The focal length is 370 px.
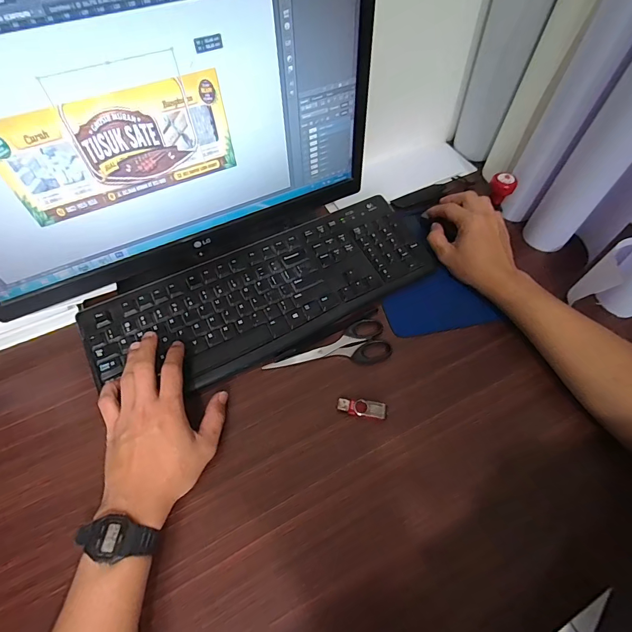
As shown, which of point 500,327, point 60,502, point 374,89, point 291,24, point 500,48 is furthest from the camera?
point 374,89

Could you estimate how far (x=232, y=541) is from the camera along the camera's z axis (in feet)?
1.135

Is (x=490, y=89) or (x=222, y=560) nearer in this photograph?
(x=222, y=560)

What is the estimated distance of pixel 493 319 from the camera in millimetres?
474

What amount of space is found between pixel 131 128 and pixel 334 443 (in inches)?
13.78

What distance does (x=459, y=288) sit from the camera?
0.495 m

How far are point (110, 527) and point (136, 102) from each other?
13.77 inches

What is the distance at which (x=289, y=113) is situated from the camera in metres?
0.373

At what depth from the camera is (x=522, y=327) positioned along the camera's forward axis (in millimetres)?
453

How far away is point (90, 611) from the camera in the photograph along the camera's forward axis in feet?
0.902

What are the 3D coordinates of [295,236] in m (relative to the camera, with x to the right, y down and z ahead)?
(-0.029, -0.110, 0.514)

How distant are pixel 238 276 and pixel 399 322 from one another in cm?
21.6

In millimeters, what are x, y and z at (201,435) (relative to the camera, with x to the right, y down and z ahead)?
(-116, 120, 374)

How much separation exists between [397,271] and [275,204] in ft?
0.596

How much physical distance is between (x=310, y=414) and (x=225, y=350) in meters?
0.125

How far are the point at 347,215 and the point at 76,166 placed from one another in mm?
335

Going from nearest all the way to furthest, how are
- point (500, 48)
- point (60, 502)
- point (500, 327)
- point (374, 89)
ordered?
point (60, 502) → point (500, 327) → point (500, 48) → point (374, 89)

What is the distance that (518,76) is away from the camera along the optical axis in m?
0.529

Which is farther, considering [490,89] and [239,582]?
[490,89]

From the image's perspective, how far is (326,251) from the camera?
502 millimetres

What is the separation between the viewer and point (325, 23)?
32.7 cm

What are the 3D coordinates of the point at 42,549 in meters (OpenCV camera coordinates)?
(-0.256, 0.219, 0.347)

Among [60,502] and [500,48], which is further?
[500,48]
